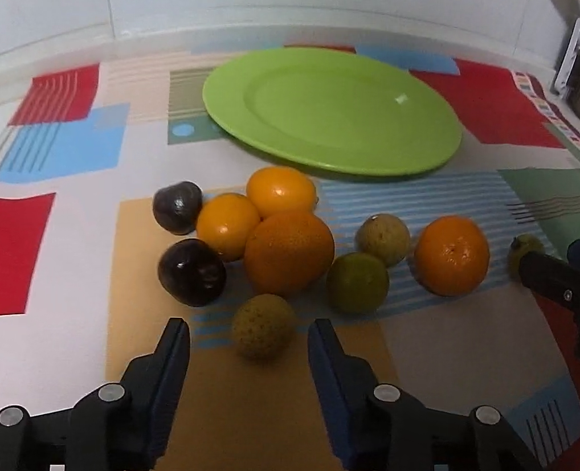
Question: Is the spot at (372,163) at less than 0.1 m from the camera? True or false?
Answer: False

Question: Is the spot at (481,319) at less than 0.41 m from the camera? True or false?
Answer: True

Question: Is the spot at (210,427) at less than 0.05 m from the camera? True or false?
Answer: False

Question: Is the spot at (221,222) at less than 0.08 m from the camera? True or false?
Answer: False

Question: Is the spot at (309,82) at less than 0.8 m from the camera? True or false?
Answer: True

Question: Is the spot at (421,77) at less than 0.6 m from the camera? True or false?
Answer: True

